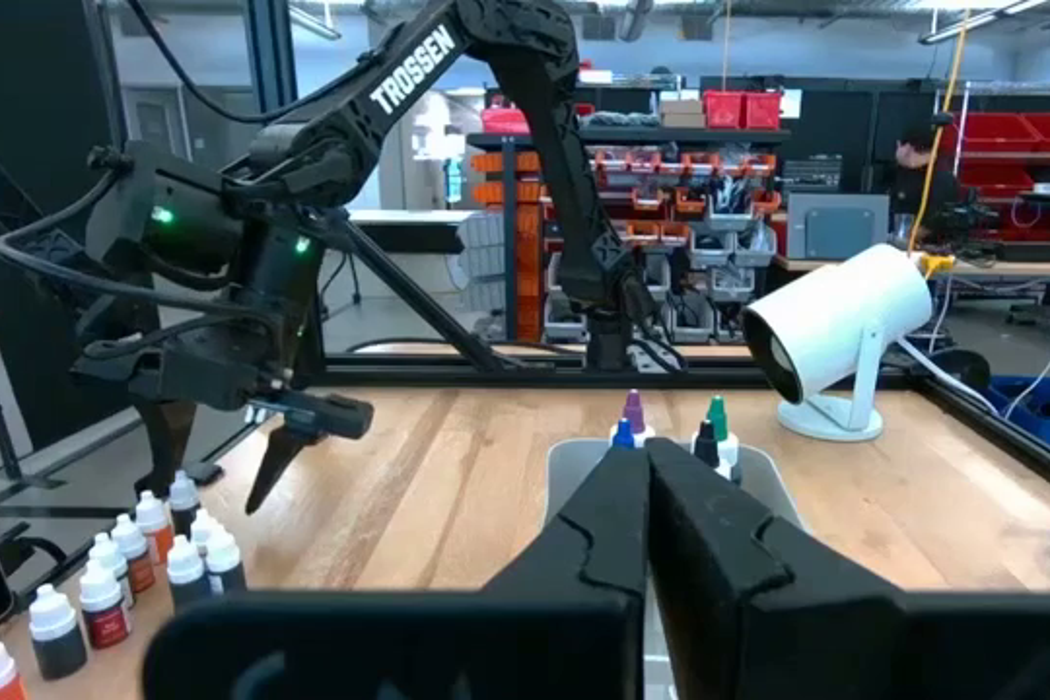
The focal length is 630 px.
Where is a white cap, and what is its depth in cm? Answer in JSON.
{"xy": [55, 619], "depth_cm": 31.7}
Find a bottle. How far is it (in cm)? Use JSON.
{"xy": [133, 543], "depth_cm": 38.1}
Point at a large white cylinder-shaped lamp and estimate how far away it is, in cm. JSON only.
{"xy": [823, 327], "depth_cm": 57.5}
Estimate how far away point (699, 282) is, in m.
2.373
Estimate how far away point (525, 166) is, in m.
2.454
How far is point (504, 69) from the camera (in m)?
0.580
